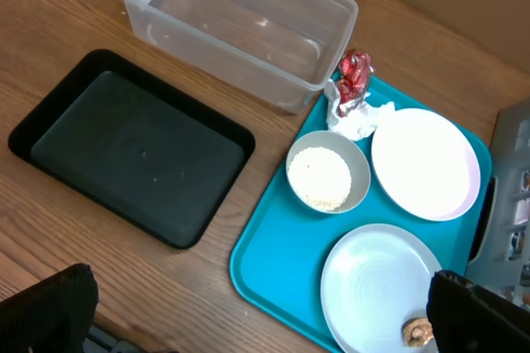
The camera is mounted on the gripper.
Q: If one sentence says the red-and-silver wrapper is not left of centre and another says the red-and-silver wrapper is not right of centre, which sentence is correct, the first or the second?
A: the first
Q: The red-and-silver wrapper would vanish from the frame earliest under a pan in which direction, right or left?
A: left
